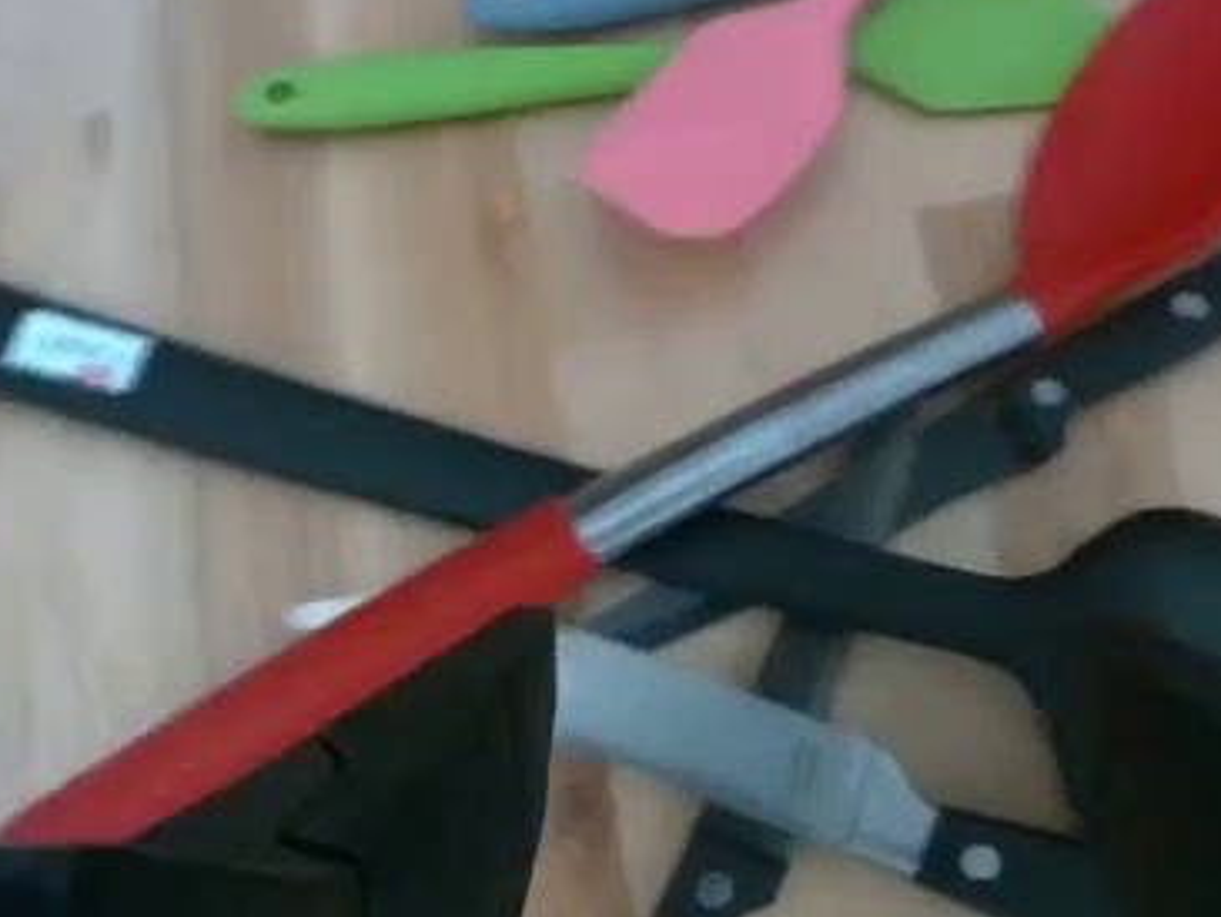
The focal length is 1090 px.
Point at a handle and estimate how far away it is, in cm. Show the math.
Position in the image: (429, 85)
Edge pixels: (235, 107), (664, 59)
Size in pixels = √((664 − 235)² + (107 − 59)²) = 432 px
True size ≈ 9.8 cm
Distance = focal length × true size / size in pixels = 1090 × 9.8 / 432 = 24.7 cm
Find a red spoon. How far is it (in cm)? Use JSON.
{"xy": [1219, 81], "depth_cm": 23.9}
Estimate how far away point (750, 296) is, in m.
0.246
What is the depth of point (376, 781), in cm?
6.8
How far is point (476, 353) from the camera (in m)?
0.238
